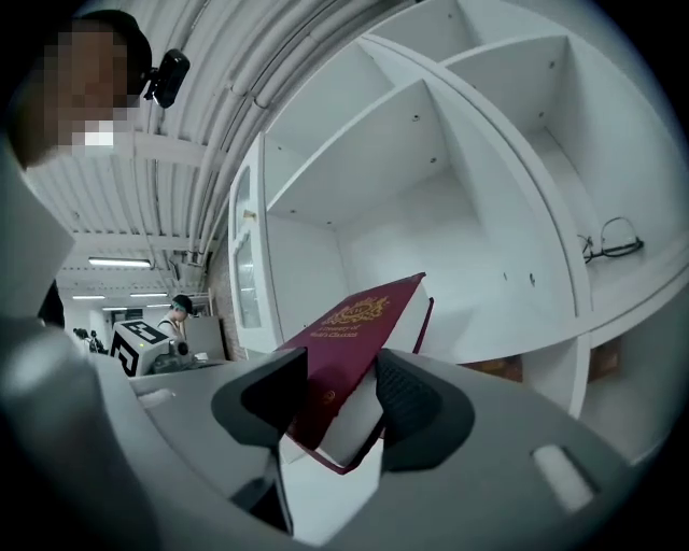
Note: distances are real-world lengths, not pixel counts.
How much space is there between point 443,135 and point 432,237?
20.8 cm

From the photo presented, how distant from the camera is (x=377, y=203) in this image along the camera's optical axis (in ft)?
1.353

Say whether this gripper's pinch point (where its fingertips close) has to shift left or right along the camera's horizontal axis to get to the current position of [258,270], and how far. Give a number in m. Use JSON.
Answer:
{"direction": "left", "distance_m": 0.173}

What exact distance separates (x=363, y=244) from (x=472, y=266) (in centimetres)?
27.7

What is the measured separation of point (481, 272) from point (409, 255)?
163mm

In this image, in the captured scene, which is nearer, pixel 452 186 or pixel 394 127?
pixel 394 127

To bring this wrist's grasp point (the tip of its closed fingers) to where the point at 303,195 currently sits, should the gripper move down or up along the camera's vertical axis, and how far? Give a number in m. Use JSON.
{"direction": "up", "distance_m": 0.219}

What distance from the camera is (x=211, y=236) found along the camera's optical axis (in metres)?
1.706

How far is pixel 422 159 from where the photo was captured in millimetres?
271

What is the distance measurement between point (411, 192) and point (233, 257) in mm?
560

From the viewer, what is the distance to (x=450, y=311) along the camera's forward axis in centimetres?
31.4

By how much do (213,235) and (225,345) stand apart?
5.216 feet

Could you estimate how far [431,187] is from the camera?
13.01 inches

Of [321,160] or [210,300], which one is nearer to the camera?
[321,160]

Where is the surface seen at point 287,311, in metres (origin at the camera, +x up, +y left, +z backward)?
(-0.078, 0.116, -0.319)

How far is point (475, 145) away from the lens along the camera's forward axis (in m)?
0.129

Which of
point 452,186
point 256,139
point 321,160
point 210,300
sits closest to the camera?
point 321,160

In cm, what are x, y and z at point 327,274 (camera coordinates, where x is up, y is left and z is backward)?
(-0.4, 4.5, -44.1)

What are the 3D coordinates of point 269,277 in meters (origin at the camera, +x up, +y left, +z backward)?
(-0.007, 0.151, -0.312)

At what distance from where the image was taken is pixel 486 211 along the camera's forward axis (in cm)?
21.1

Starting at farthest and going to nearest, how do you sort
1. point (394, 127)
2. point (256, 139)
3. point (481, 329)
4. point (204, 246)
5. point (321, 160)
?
point (204, 246) → point (256, 139) → point (481, 329) → point (321, 160) → point (394, 127)

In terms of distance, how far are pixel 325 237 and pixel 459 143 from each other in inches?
15.27

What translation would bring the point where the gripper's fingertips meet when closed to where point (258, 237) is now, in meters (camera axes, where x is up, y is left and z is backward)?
(0.131, 0.176, -0.215)

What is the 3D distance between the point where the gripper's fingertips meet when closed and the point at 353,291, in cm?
37.2

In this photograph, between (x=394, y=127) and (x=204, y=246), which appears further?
(x=204, y=246)

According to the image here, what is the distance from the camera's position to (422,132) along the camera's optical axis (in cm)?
20.6

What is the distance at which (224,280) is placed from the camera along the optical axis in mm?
1812
